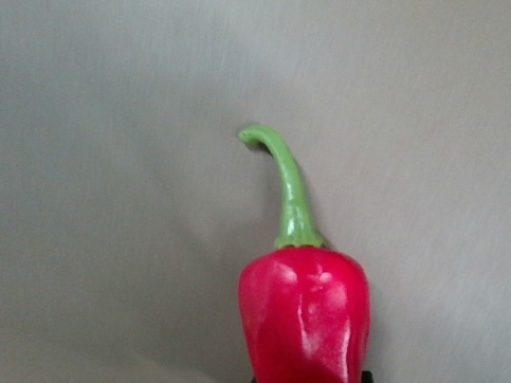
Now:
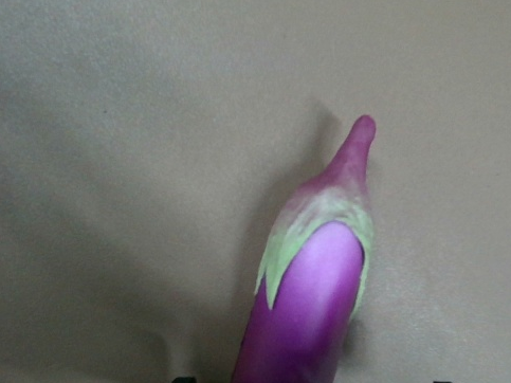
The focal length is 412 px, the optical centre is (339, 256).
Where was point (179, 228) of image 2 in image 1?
out of view
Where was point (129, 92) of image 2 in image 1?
[497, 201]
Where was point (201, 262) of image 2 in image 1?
out of view
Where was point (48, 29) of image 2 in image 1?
[440, 153]
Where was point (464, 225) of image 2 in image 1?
out of view
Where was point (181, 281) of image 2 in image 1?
out of view
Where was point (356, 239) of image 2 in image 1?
out of view
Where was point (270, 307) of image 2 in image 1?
out of view
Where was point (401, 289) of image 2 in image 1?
out of view
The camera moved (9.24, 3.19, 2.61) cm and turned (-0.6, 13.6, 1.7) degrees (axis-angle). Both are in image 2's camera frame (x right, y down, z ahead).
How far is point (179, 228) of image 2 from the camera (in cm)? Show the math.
In image 1: out of view, so can't triangulate
Depth by eye ≈ 14.9 cm
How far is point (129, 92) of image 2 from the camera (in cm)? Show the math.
In image 1: (497, 201)
Lens distortion: small
With the camera's turn undone = (497, 201) rotated by (0.6, -13.6, -1.7) degrees = (391, 197)
Shift in x = 391 − 129 = 262 px
Pixels from centre = 391 − 339 = 52 px
Depth = (focal length × move right − pixels from centre × move ahead) ÷ shift = (412 × 9.24 − 52 × 2.61) ÷ 262 = (3806.88 − 135.72) ÷ 262 = 3671.16 ÷ 262 = 14.0 cm
